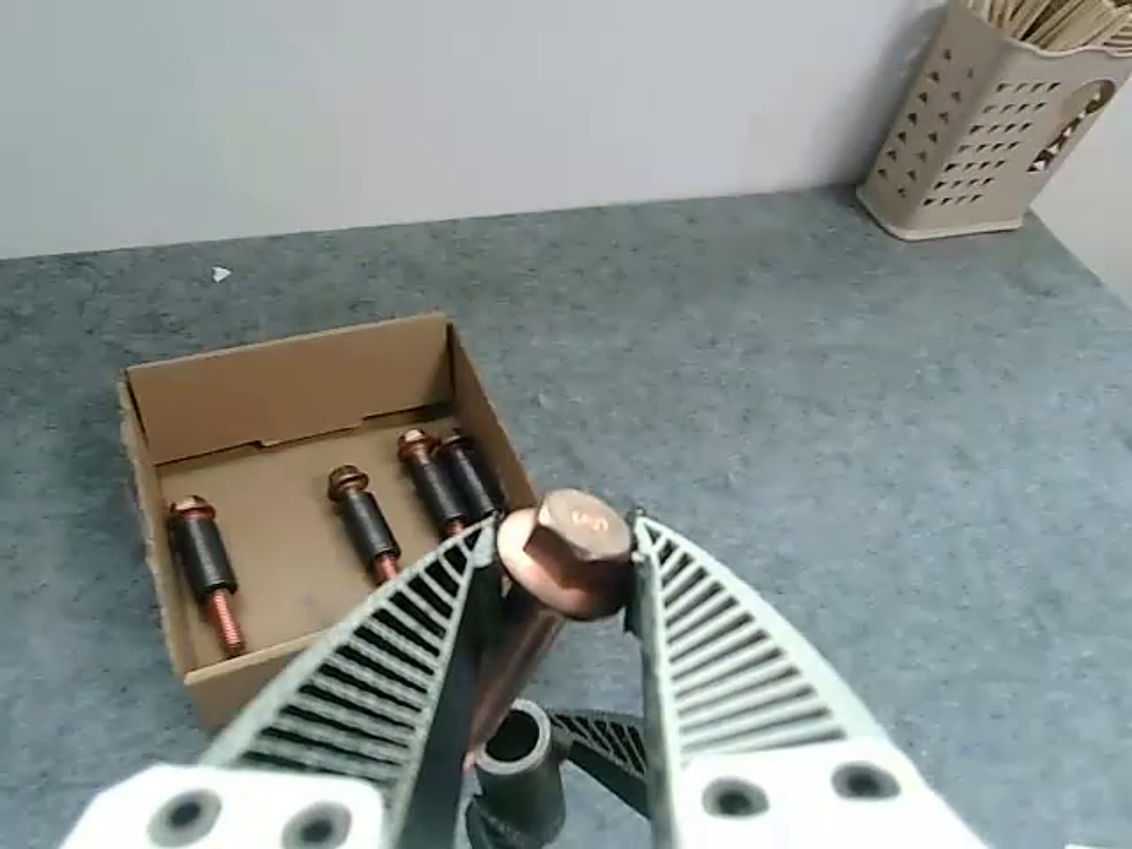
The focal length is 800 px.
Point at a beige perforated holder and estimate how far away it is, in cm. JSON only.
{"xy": [996, 110], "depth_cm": 54.7}
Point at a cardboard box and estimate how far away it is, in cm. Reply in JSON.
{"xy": [244, 428], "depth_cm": 38.2}
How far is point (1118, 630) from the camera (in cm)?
42.9
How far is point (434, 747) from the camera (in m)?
0.09
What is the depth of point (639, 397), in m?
0.47
